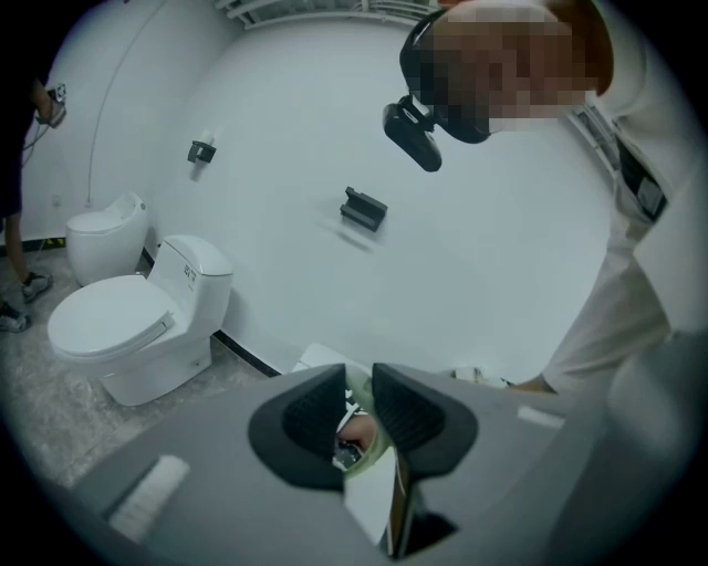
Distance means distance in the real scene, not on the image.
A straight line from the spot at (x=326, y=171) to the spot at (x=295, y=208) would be 8.5 inches long.
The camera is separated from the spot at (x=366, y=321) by 29.2 inches.
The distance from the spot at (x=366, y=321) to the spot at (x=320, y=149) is 32.4 inches.
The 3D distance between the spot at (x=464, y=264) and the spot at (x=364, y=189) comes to 21.2 inches.
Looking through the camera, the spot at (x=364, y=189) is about 25.7 inches away.
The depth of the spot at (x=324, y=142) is 24.8 inches.
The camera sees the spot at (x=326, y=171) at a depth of 25.8 inches.
